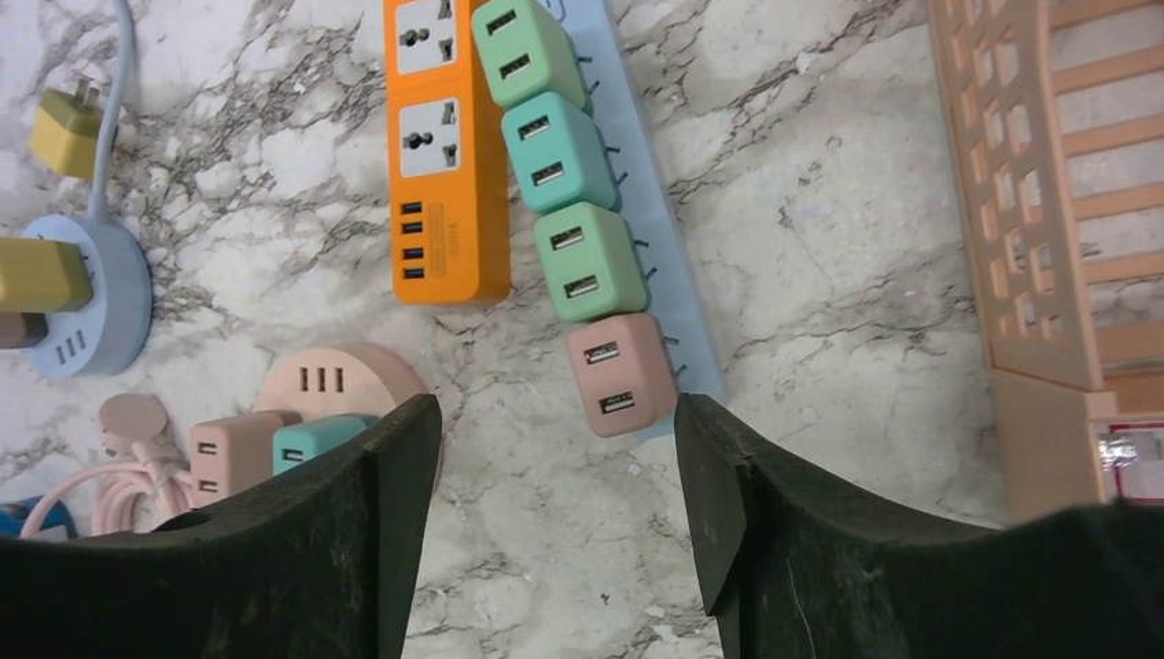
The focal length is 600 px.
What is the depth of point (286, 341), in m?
0.36
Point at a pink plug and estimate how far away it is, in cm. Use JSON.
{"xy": [621, 374], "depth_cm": 20.5}
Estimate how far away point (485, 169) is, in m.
0.28
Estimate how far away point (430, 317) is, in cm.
31.9
